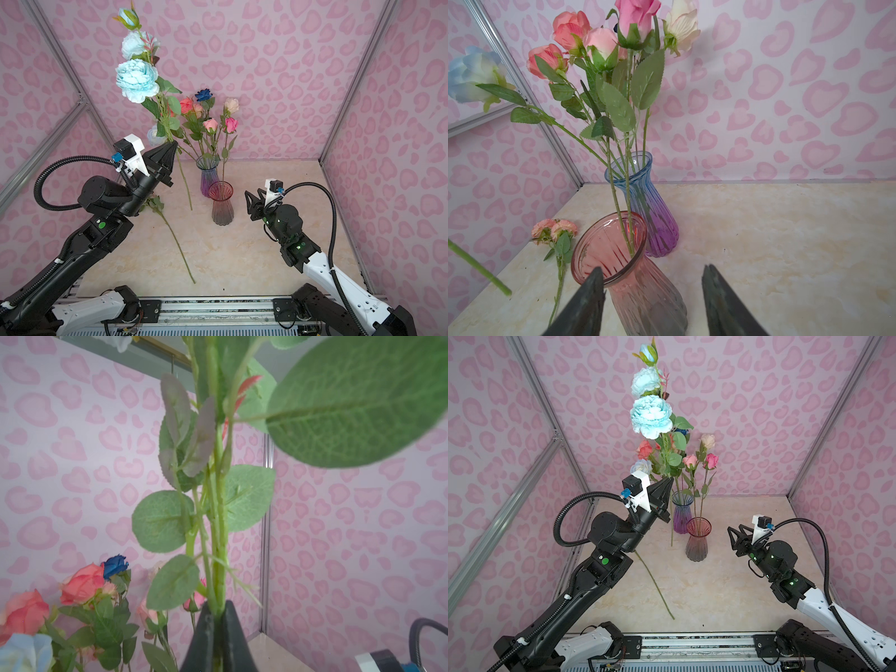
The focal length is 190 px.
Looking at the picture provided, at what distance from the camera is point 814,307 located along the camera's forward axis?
30.7cm

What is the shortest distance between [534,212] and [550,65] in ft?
1.965

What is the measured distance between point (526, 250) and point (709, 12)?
0.824m

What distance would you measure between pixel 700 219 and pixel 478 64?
508 mm

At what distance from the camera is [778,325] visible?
0.298 meters

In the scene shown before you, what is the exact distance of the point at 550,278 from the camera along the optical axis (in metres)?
0.466

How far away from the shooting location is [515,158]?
2.141 ft

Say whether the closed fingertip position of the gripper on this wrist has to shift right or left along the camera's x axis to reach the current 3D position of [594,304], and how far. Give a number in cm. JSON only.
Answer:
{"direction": "left", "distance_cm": 2.1}

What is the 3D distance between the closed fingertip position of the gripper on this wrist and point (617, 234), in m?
0.186

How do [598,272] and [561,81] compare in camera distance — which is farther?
[561,81]

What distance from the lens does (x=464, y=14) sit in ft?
1.740

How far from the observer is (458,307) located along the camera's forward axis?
1.626ft

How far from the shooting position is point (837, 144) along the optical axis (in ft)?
1.575

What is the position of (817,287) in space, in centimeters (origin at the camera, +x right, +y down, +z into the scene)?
(23.0, 18.0, 32.6)

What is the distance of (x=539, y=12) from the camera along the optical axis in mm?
521

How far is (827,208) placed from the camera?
440 mm

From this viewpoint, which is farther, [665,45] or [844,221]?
[844,221]

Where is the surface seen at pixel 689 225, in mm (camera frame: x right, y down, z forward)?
(42, 141, 494)

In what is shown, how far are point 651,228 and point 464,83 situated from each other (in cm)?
37.6

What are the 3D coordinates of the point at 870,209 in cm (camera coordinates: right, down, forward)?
(38.9, 7.7, 41.5)

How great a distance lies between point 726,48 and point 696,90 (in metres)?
0.106

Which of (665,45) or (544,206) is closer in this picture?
(665,45)

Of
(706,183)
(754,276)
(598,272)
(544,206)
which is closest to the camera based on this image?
(598,272)

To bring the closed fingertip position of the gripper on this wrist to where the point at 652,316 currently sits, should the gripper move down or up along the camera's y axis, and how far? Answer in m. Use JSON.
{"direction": "down", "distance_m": 0.138}

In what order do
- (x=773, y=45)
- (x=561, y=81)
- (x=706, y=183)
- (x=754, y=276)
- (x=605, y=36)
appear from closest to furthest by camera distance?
(x=605, y=36), (x=561, y=81), (x=754, y=276), (x=773, y=45), (x=706, y=183)

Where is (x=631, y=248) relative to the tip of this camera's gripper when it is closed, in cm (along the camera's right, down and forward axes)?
(-4.5, 5.4, 16.2)

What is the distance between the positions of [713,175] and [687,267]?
30.2 cm
